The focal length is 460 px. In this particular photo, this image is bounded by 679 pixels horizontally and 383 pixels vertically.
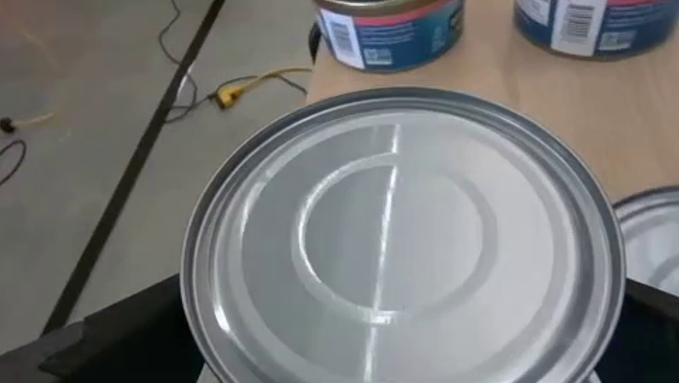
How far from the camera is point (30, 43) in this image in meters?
2.411

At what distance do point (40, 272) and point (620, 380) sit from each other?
5.794 ft

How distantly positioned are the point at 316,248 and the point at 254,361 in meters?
0.025

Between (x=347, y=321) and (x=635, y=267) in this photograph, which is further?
(x=635, y=267)

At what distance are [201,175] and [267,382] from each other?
159.6 cm

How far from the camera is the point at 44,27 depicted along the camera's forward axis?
97.69 inches

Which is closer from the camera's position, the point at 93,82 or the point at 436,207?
the point at 436,207

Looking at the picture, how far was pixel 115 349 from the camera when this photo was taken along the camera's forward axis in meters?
0.068

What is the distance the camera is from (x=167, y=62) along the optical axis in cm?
205.6

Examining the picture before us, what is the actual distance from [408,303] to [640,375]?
45 mm

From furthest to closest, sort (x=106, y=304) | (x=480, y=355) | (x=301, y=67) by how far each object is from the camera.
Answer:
(x=301, y=67)
(x=106, y=304)
(x=480, y=355)

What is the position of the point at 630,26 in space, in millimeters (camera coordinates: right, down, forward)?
(128, -73, 198)

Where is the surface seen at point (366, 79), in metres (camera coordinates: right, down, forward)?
(0.014, -0.059, 0.244)

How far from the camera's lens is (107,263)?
4.801ft

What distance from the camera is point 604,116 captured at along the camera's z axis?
0.196 m

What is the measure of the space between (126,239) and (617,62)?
1.551 m

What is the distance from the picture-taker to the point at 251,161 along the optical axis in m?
0.104

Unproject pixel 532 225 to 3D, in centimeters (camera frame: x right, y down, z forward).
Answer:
(3.7, 0.6, 8.6)

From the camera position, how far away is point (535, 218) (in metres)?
0.086

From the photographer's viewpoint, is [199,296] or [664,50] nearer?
[199,296]

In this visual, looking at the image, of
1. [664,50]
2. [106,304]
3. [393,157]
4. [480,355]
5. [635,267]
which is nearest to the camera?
[480,355]

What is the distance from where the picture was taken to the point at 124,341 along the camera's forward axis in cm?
7.0

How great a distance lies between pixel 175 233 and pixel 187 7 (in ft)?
4.420
